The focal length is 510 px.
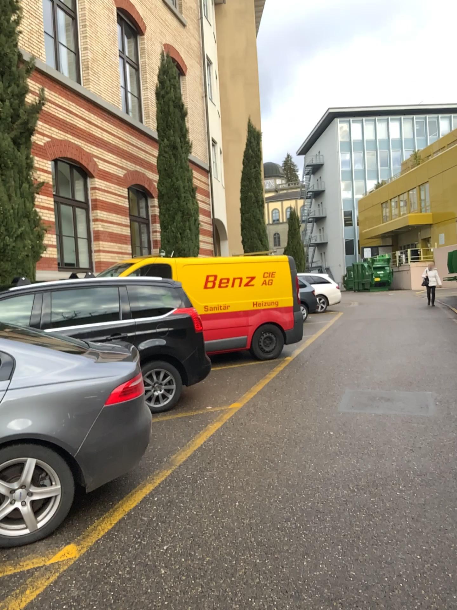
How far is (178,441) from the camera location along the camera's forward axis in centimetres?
461

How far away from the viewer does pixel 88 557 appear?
2846mm

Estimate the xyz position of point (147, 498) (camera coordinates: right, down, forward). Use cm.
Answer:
(-55, 138, 352)

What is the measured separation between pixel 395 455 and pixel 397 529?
3.57 feet

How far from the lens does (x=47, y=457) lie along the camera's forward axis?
3182mm

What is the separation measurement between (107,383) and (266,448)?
161 centimetres

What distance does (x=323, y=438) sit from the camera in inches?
174

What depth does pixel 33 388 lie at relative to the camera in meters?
3.13

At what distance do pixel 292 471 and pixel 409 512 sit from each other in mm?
912

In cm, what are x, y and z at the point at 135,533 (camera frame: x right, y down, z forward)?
(-55, 141, 307)

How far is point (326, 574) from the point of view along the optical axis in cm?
260

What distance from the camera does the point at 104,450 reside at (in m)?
3.37

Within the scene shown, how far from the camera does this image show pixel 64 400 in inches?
126

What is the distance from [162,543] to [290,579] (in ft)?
2.60

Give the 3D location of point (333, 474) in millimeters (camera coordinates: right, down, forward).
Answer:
(784, 1302, 3779)

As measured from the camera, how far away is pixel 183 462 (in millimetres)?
4125
